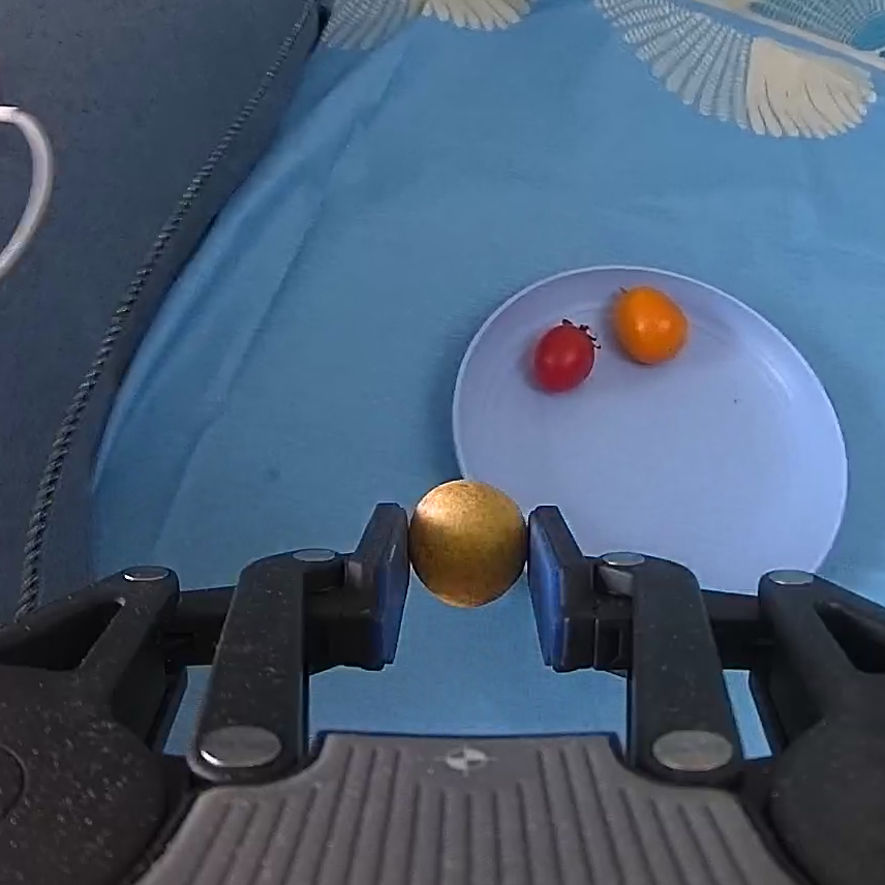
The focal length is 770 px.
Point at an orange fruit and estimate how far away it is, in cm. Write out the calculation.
Pixel: (648, 324)
Edges: (638, 285), (661, 363)
Apparent size = √((661 − 638)² + (363 − 285)²) = 81 px
Actual size ≈ 4.2 cm
Depth = focal length × actual size ÷ apparent size = 770 × 4.2 ÷ 81 = 39.9 cm
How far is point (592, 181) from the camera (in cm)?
47.5
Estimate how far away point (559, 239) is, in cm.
44.3
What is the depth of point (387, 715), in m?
0.285
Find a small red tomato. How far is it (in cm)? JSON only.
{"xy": [560, 357], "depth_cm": 36.8}
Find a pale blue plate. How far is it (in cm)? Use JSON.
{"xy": [700, 463], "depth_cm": 36.6}
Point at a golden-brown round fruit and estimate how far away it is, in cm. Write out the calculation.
Pixel: (467, 541)
Edges: (468, 481), (468, 607)
Apparent size = 607 − 481 = 126 px
Actual size ≈ 2.3 cm
Depth = focal length × actual size ÷ apparent size = 770 × 2.3 ÷ 126 = 14.1 cm
